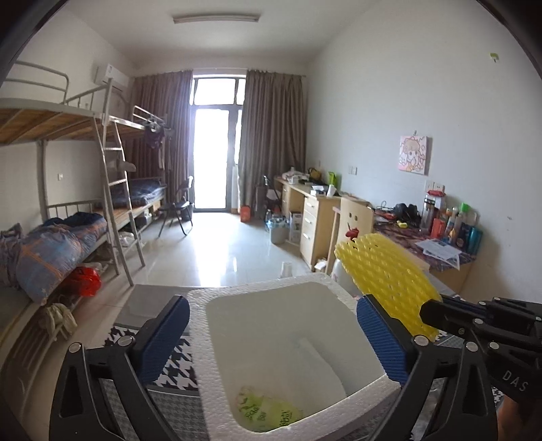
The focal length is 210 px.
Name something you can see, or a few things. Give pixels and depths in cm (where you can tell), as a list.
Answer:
- sleeve (383, 282): 13.9 cm
- green tissue pack (268, 412)
- white foam box (203, 343): 14.7 cm

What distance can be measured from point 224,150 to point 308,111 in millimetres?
1693

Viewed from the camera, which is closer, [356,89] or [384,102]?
[384,102]

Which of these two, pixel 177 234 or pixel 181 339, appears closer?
pixel 181 339

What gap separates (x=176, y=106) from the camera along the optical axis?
2839 mm

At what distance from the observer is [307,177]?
9.509 ft

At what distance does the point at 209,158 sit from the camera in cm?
346.8

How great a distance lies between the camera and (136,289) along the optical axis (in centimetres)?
42.5

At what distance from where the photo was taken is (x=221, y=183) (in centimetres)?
367.2

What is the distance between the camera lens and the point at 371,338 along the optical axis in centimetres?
8.9

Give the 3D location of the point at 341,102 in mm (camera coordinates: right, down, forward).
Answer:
(898, -1738, 2201)

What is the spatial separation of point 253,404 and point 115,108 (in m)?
4.122

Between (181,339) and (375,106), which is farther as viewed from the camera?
(375,106)

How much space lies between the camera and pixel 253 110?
125.10 inches

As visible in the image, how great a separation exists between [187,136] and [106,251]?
2378 millimetres

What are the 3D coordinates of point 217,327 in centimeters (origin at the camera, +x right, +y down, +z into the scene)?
(-5.8, 9.6, 20.0)

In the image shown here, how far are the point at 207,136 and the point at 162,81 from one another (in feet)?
4.795

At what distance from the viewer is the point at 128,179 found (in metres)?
2.928
